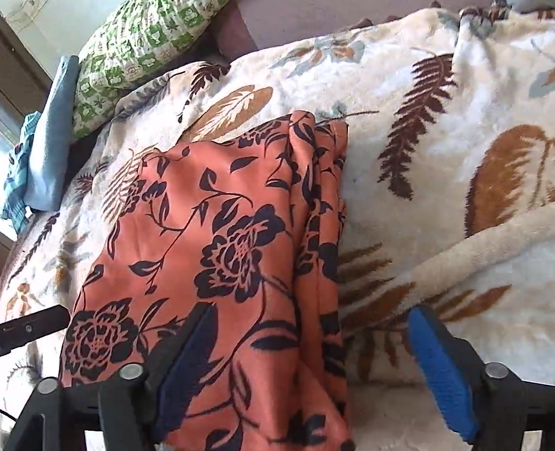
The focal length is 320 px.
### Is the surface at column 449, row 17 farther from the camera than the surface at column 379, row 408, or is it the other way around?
The surface at column 449, row 17 is further away.

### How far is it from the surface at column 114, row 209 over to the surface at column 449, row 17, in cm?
That's roughly 54.8 cm.

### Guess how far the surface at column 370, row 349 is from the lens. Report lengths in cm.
Its depth is about 17.9 cm.

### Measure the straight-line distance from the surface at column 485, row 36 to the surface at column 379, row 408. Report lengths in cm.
That's roughly 42.1 cm.

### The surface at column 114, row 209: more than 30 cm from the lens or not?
yes

